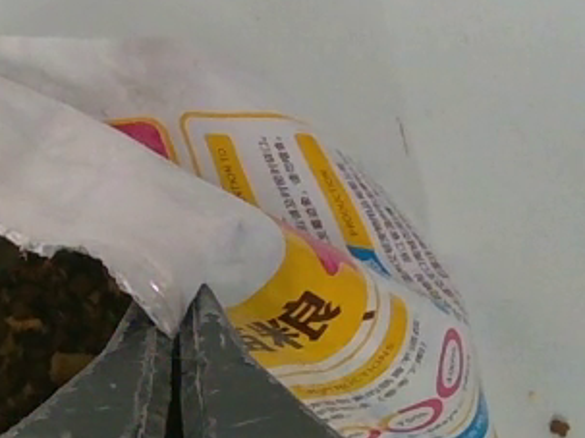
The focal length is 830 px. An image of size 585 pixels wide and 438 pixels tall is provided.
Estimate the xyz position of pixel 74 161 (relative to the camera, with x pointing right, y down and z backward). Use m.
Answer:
(-0.046, -0.012, -0.170)

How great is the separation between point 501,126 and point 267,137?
32.4 centimetres

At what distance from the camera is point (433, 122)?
512mm

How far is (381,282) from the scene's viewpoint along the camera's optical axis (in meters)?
0.19

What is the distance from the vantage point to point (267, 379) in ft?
0.33

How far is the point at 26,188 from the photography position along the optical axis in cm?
16.0

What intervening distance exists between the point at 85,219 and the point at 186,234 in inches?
0.75

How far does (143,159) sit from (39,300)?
0.17 meters

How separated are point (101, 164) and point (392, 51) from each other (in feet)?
1.29

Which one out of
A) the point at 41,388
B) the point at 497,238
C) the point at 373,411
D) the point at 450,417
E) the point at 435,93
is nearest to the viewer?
the point at 373,411

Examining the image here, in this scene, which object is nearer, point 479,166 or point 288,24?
point 479,166

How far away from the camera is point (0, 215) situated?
152 millimetres

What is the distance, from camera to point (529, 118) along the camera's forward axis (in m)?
0.52

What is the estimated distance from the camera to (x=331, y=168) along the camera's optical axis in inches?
8.55

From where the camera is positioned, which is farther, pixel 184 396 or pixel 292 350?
pixel 292 350

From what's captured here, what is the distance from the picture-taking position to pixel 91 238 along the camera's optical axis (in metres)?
0.15

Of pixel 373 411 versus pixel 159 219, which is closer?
pixel 159 219

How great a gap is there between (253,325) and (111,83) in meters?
0.08

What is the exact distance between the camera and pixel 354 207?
0.21m

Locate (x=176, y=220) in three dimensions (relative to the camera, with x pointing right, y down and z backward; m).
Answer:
(-0.022, 0.000, -0.157)

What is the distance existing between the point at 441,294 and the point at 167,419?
0.431 feet

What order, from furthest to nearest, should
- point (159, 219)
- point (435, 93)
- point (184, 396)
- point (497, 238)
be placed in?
point (435, 93), point (497, 238), point (159, 219), point (184, 396)

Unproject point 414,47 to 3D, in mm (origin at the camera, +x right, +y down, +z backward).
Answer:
(75, -108, -538)
